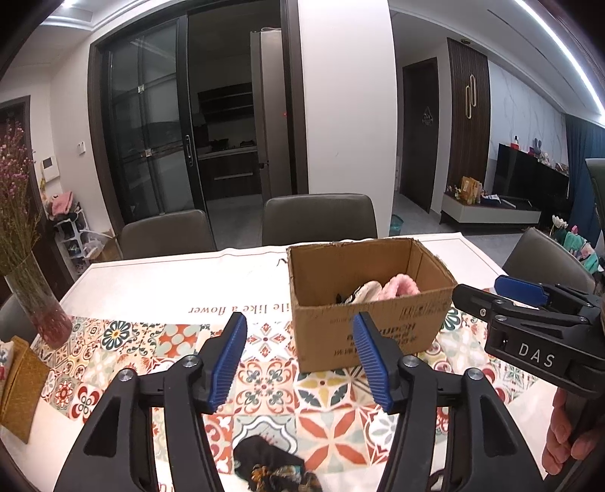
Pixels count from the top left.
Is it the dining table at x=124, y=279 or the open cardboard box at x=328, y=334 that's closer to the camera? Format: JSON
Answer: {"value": "open cardboard box"}
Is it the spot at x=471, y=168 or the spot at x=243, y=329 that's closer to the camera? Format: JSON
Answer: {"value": "spot at x=243, y=329"}
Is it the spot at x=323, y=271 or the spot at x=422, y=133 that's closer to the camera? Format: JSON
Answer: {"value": "spot at x=323, y=271"}
